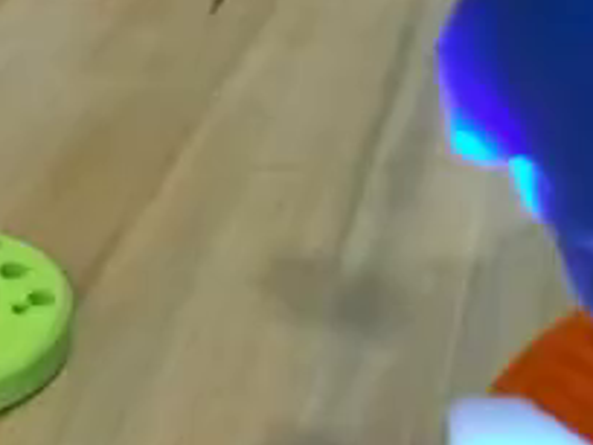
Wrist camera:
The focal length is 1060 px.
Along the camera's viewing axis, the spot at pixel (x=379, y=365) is 0.402 metres out.
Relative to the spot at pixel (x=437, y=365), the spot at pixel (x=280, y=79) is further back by 0.174 metres.
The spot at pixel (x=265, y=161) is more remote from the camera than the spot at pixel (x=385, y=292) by 0.073 metres.
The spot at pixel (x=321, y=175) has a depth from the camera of 0.505 metres.
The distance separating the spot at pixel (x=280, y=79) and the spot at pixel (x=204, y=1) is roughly 0.098 metres.
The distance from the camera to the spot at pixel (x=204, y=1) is 0.646 metres.
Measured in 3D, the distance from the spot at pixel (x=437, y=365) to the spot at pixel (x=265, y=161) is 0.153 metres.
